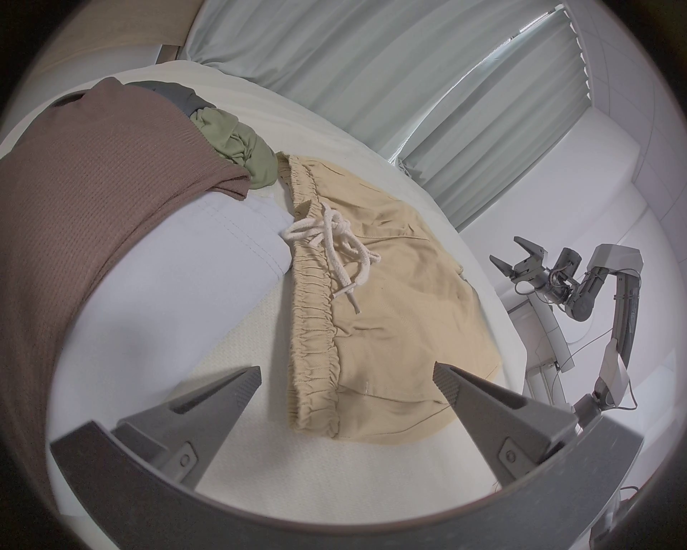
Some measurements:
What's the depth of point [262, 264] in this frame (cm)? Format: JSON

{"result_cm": 12}

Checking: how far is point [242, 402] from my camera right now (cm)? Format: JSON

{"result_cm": 7}

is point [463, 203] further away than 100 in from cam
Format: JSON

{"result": false}

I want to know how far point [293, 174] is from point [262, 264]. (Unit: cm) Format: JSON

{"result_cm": 14}

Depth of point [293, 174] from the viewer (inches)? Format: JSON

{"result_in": 8}

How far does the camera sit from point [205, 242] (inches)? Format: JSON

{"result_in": 4}

